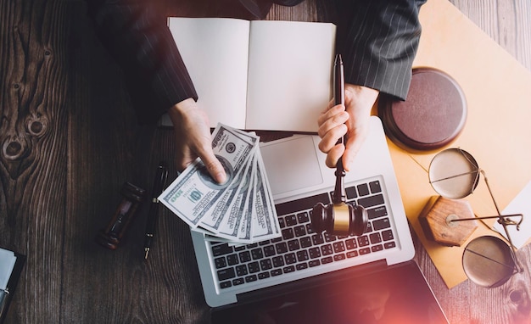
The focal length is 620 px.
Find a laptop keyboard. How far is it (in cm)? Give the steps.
Pixel: (305, 240)
Endpoints: (215, 270), (387, 211)
Size in pixels = sqrt((387 - 215)^2 + (270 - 211)^2) = 182 px
Physical size: about 27.3 cm
Distance = focal length * physical size / size in pixels = 620 * 27.3 / 182 = 93.0 cm
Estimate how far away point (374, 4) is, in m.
0.93
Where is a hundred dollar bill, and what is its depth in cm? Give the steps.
Pixel: (200, 181)
Endpoints: (176, 214), (243, 137)
Size in pixels = sqrt((243 - 176)^2 + (214 - 137)^2) = 102 px
Physical size: about 14.8 cm
Distance = focal length * physical size / size in pixels = 620 * 14.8 / 102 = 90.0 cm
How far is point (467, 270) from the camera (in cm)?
90.8
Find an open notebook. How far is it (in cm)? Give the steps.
Pixel: (258, 69)
Endpoints: (180, 53), (329, 85)
Size in pixels = sqrt((329 - 180)^2 + (85 - 53)^2) = 152 px
Physical size: about 23.2 cm
Distance = focal length * physical size / size in pixels = 620 * 23.2 / 152 = 94.6 cm
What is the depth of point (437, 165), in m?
0.92
